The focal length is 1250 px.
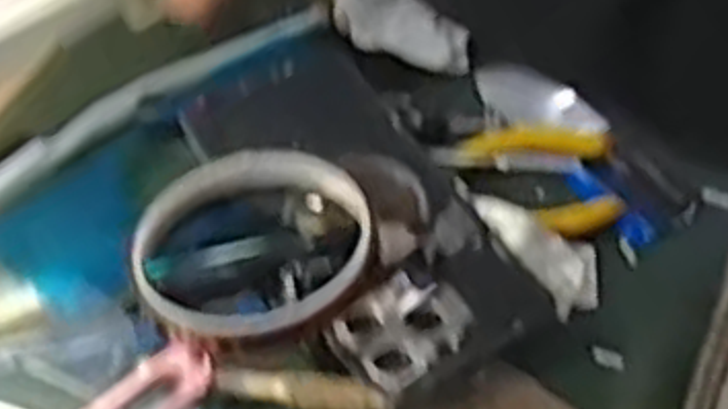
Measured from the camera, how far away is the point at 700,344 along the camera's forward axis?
1.385 ft

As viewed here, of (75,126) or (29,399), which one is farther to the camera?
(75,126)

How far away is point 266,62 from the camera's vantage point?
499mm

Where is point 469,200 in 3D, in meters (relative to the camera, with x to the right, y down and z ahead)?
(0.039, -0.002, 0.458)

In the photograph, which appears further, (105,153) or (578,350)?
(105,153)

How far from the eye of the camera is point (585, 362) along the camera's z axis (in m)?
0.423

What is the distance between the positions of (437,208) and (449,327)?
0.055m

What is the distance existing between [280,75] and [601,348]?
16.8 cm

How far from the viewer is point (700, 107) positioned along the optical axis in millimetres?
354

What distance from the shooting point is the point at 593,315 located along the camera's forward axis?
43.7 cm

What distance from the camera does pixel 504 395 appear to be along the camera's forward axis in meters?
0.411

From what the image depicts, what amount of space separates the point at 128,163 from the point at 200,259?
0.062 meters

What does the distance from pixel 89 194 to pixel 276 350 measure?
113mm

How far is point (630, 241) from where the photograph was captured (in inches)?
18.05

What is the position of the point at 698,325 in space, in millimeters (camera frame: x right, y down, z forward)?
(114, 41, 428)

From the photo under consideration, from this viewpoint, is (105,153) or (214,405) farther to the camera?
(105,153)

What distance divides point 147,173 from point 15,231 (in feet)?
0.178

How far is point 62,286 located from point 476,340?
14.9 centimetres

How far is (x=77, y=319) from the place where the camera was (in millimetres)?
432

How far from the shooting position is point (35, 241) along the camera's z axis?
46.7cm

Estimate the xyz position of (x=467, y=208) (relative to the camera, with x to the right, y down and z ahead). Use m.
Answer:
(0.038, 0.001, 0.454)
